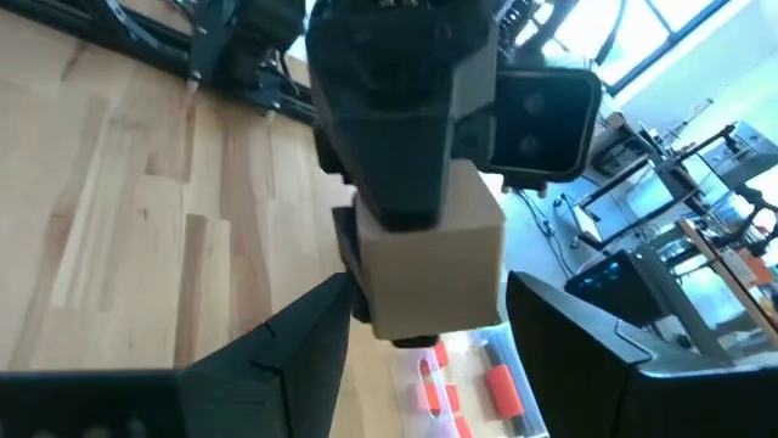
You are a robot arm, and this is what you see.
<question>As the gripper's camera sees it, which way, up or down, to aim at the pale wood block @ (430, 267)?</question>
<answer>up</answer>
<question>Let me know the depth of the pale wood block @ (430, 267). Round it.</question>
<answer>0.09 m</answer>
